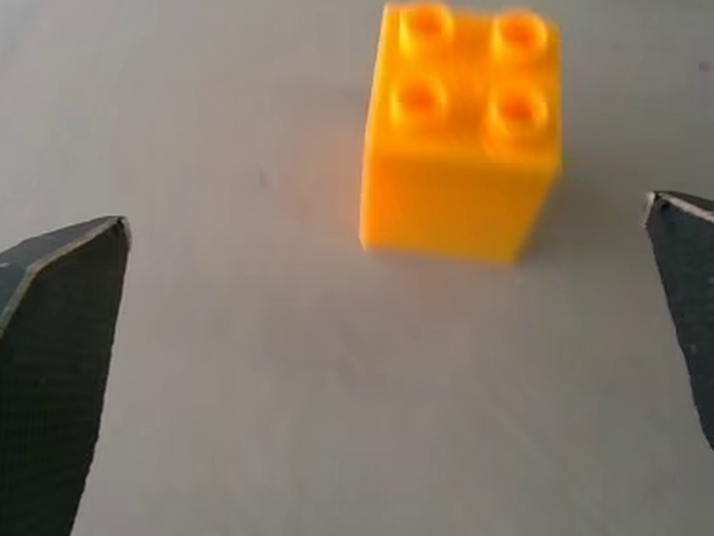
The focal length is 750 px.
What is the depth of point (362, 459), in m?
0.13
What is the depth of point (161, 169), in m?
0.16
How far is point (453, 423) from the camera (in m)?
0.13
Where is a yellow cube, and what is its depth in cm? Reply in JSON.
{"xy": [461, 156], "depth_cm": 12.0}
